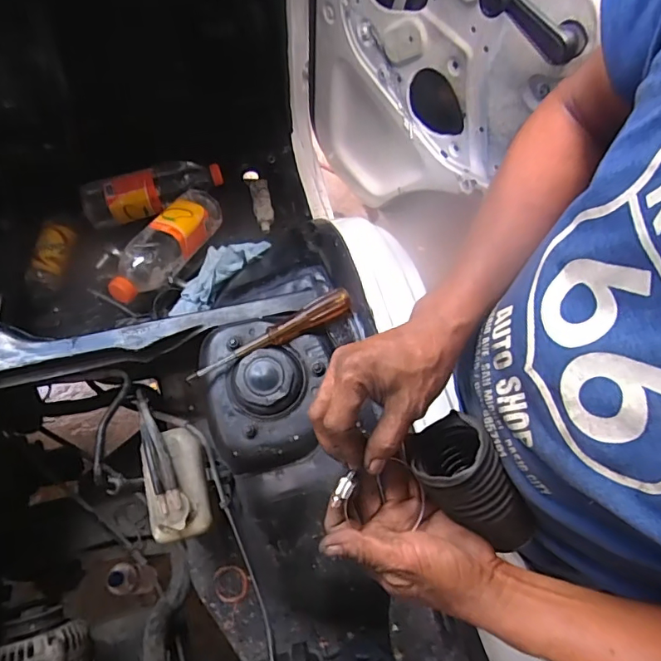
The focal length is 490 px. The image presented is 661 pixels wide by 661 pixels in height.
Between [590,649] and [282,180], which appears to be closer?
[590,649]

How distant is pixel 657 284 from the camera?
9.75 inches

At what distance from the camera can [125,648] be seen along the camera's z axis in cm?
73.5

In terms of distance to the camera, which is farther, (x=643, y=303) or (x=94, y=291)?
(x=94, y=291)

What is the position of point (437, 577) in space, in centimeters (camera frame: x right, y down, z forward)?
(7.7, 17.8, 35.4)

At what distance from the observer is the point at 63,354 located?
0.578 meters

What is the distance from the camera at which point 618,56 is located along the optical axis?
1.044ft

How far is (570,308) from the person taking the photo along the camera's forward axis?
30.8cm

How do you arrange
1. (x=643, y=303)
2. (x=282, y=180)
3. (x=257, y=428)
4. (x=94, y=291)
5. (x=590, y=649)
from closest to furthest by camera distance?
1. (x=643, y=303)
2. (x=590, y=649)
3. (x=257, y=428)
4. (x=94, y=291)
5. (x=282, y=180)

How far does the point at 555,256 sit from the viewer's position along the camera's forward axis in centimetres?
32.4

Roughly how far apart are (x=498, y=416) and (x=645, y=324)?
0.130 meters

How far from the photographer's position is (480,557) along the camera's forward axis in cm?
37.5

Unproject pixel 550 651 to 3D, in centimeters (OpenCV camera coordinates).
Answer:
(15.1, 22.0, 33.8)

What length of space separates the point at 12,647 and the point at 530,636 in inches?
20.79

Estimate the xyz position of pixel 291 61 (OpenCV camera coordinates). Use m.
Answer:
(-0.069, -0.477, 0.876)

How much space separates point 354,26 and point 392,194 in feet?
0.860

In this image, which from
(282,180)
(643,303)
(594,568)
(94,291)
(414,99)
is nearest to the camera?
(643,303)

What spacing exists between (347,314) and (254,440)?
184 mm

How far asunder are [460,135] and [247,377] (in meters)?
0.427

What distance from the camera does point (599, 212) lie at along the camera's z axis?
278mm

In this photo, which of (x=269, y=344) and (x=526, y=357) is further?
(x=269, y=344)

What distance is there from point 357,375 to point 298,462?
0.234 metres

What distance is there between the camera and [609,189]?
0.267 m
